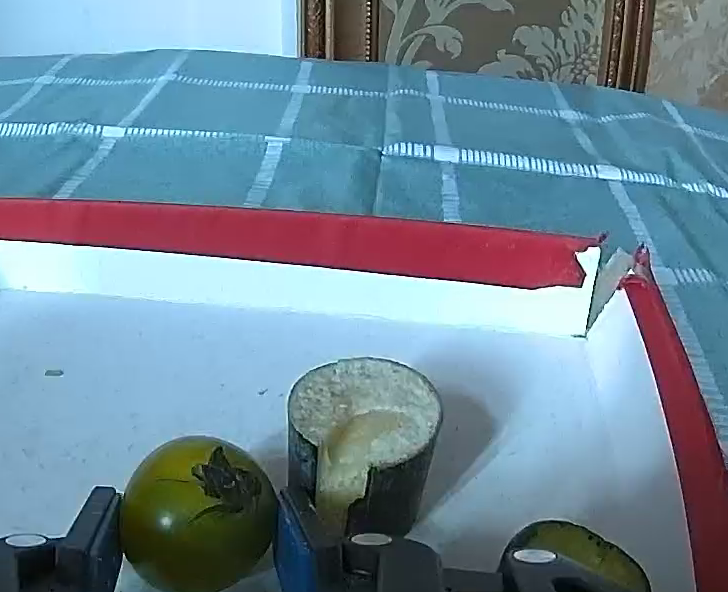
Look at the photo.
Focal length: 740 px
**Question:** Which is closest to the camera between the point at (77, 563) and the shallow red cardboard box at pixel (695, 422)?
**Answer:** the point at (77, 563)

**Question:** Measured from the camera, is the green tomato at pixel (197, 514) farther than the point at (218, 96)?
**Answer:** no

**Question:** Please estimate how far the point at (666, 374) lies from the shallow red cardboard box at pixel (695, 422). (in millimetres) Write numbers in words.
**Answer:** twenty-four millimetres

